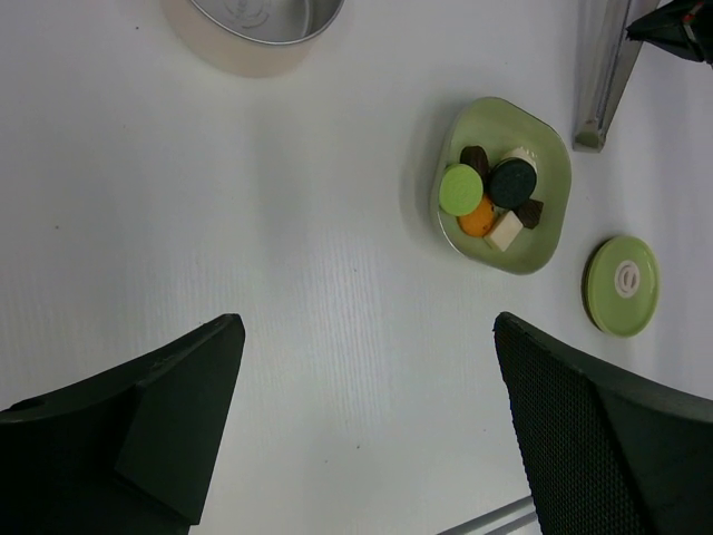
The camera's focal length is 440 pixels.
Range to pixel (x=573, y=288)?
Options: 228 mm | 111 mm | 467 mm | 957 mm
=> 467 mm
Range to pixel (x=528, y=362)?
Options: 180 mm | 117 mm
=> 117 mm
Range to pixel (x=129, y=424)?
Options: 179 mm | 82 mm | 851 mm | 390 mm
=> 82 mm
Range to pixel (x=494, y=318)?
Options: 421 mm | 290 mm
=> 421 mm
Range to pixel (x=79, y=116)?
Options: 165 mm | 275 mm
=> 275 mm
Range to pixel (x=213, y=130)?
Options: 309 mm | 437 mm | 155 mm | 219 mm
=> 309 mm
